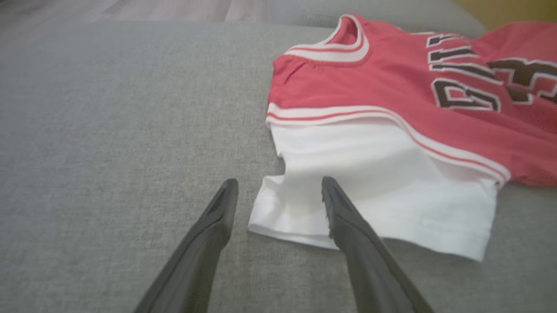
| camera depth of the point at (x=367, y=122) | 13.6cm. |
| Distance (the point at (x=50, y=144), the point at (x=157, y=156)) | 7.3cm. |
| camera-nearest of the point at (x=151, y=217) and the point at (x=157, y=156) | The point at (x=151, y=217). |
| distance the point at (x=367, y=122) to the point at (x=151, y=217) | 13.6cm. |
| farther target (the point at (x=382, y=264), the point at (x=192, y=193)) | The point at (x=192, y=193). |
